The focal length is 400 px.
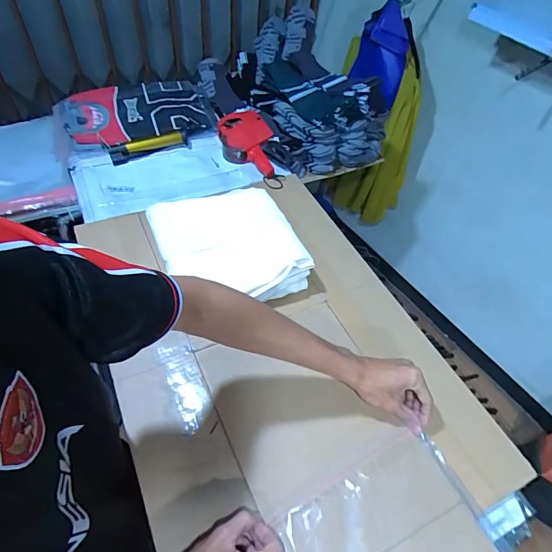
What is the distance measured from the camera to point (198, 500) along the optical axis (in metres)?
0.519

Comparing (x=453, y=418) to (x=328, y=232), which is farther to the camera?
(x=328, y=232)

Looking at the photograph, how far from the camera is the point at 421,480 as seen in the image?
21.45 inches

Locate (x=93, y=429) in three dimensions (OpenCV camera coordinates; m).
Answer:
(-0.185, 0.156, 0.405)

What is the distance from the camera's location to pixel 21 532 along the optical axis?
261mm

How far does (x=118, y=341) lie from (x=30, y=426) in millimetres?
101

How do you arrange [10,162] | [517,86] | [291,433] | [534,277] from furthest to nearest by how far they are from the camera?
1. [534,277]
2. [517,86]
3. [10,162]
4. [291,433]

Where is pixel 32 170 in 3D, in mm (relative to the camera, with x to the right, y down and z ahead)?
(-635, -275, 1041)

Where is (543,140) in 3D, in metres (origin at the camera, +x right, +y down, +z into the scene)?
(0.978, -0.495, 1.461)

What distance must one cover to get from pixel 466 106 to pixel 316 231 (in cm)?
117.8

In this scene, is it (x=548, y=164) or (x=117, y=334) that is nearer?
(x=117, y=334)

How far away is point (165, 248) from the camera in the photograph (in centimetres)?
73.6

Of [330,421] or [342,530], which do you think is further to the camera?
[330,421]

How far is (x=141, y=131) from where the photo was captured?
106.6 cm

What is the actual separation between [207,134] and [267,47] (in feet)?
1.716

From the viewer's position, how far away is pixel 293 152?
1122 mm

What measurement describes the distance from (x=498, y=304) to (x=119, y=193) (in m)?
1.623

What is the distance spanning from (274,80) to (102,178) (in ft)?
2.315

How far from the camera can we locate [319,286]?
760 mm

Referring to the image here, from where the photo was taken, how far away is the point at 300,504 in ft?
1.673

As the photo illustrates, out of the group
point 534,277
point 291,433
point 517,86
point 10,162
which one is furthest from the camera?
point 534,277

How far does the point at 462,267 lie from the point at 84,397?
182.1 centimetres

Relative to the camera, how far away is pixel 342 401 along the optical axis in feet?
2.005
